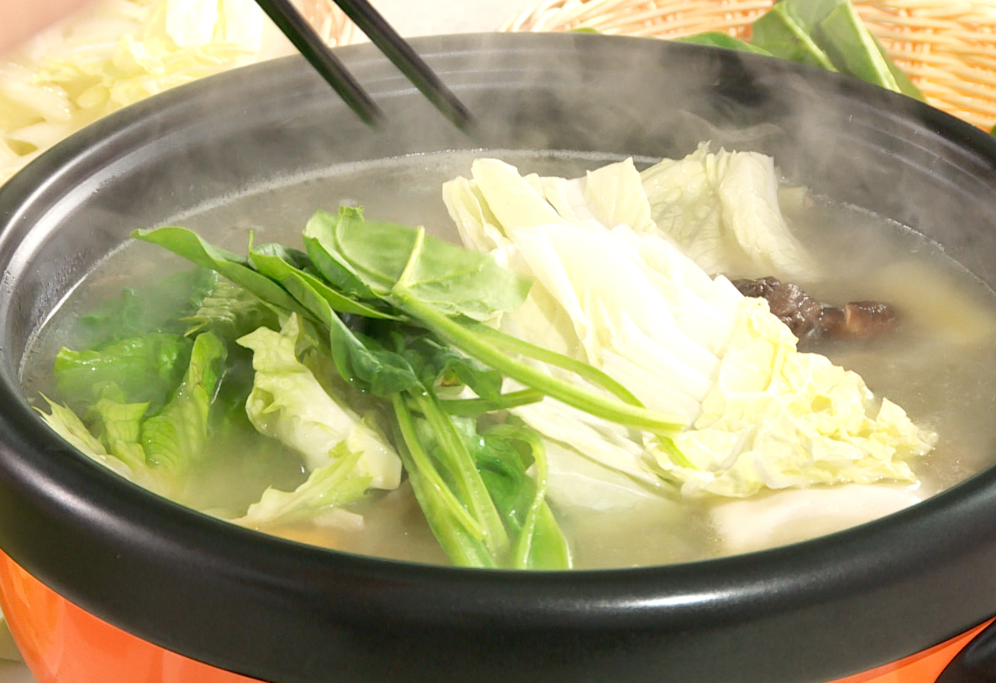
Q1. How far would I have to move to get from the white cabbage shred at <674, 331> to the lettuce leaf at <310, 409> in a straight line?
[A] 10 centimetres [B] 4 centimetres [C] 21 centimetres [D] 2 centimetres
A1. A

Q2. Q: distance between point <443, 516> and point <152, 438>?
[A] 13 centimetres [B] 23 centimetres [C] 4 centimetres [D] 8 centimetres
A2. D

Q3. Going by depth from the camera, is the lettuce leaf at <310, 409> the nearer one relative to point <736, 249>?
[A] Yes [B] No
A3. A

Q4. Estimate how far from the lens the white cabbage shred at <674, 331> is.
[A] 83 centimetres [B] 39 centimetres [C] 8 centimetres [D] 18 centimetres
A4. B

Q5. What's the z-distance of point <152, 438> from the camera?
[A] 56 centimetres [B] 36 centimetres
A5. B

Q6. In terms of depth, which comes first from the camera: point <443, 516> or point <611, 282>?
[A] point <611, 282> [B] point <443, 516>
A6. B

